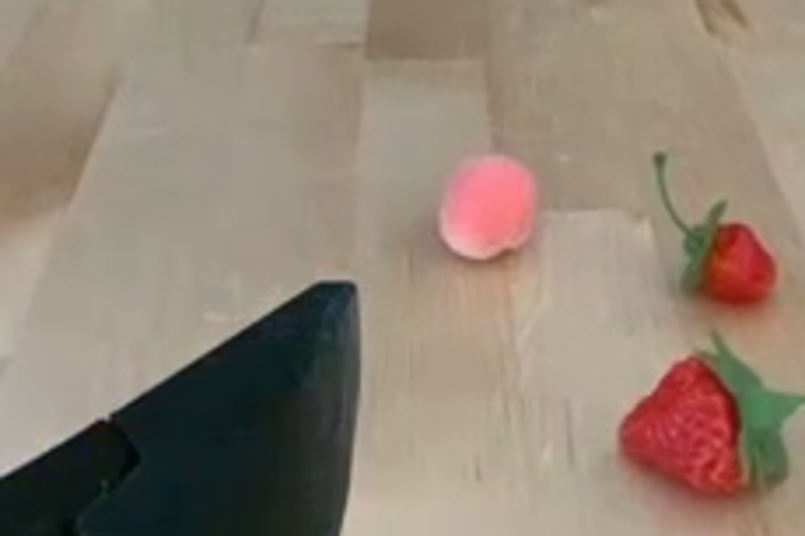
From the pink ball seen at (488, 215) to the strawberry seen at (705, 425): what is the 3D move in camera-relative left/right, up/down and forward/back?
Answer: Right 5.2 cm, down 4.5 cm, back 7.4 cm.
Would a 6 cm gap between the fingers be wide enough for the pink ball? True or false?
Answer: True.
